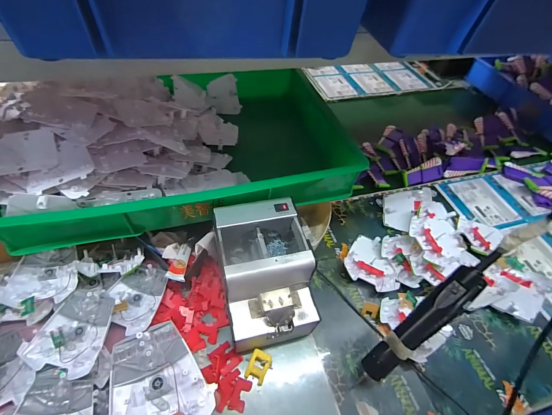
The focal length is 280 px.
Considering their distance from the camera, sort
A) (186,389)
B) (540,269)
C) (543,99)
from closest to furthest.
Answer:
(186,389) < (540,269) < (543,99)

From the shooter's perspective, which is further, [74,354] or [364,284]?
[364,284]

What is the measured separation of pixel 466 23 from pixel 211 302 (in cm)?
46.5

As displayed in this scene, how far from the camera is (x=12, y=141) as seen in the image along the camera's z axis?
35.0 centimetres

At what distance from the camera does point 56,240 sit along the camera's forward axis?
43.9cm

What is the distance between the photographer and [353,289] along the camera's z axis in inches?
20.25

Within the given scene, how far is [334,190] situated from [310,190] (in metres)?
0.044

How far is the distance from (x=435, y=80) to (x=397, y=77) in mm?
142

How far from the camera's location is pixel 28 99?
0.407 metres

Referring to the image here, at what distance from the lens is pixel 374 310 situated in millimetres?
482

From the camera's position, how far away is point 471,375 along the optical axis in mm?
442

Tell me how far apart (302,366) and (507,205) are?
0.598 m

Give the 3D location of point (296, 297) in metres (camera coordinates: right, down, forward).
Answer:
(0.029, 0.131, 0.406)

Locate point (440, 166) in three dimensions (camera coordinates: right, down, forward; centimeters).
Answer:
(41.0, -9.9, 72.3)

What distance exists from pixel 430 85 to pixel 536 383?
947 mm

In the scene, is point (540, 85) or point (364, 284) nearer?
point (364, 284)

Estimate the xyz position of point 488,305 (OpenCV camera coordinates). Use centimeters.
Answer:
(37.3, 17.5, 50.4)

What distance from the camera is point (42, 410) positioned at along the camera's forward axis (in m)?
0.327

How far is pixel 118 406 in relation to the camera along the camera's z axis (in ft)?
0.872

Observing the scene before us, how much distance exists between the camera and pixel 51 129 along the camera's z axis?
361mm

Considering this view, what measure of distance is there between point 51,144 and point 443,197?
766mm

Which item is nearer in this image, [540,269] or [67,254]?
[67,254]

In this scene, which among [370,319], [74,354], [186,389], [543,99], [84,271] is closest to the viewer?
[186,389]
